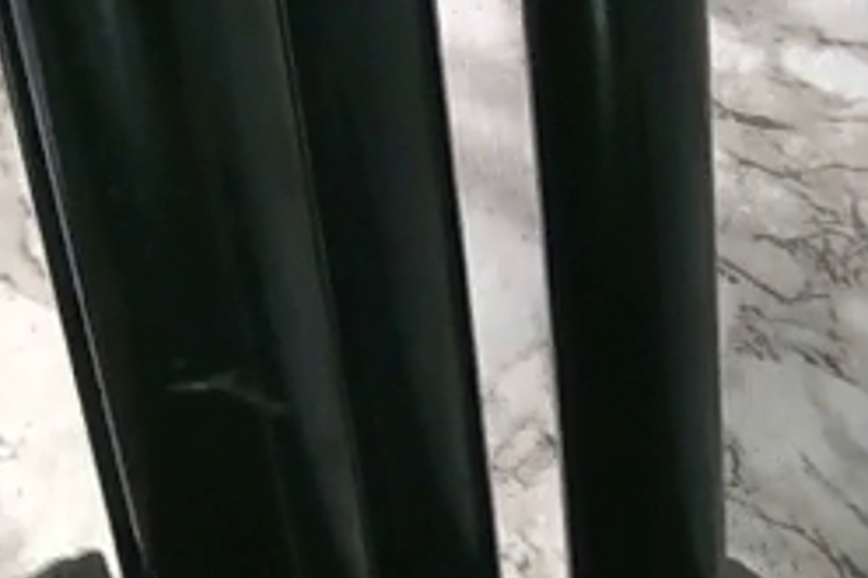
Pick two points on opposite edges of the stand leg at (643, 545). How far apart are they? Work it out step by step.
Real size ≈ 1.2 cm
Opposite edges: (571, 548), (718, 542)
Size in pixels = √((718 - 571)² + (548 - 542)²) = 147 px
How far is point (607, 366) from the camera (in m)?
0.103
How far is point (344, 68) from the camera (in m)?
0.090
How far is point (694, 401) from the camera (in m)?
0.104
